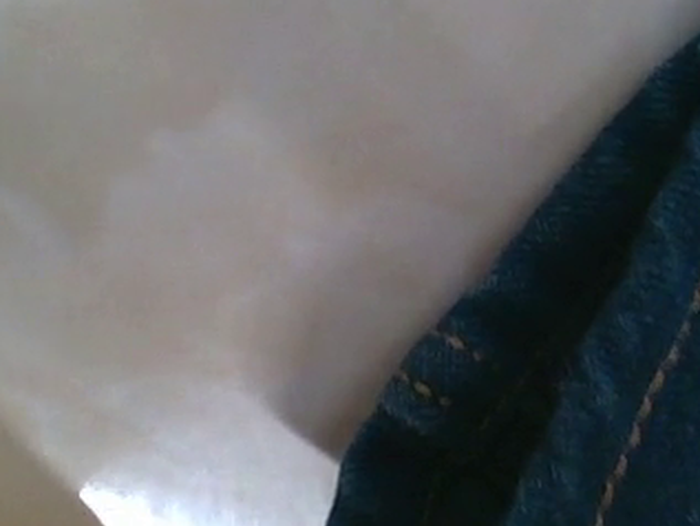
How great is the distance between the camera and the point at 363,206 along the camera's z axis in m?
0.087

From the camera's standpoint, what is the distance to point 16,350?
0.081 meters

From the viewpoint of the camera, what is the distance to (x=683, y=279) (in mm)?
94

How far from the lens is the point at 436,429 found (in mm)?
93

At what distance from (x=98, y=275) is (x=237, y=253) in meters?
0.013

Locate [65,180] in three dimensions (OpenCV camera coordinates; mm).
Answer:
(-25, -7, 78)

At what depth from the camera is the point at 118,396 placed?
86 mm

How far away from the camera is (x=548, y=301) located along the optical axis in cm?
9.4

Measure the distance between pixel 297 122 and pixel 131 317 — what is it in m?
0.024

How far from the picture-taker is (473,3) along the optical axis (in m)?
0.084

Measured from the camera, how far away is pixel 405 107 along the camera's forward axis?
85 mm

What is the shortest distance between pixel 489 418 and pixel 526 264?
1.8cm

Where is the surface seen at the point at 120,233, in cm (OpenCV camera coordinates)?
(-2.1, -0.3, 8.1)

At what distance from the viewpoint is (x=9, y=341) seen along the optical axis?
81 mm

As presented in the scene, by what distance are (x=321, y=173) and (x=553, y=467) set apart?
0.040 meters

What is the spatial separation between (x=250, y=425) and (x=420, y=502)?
0.067ft

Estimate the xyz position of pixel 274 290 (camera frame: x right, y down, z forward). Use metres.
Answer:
(-0.007, 0.003, 0.087)
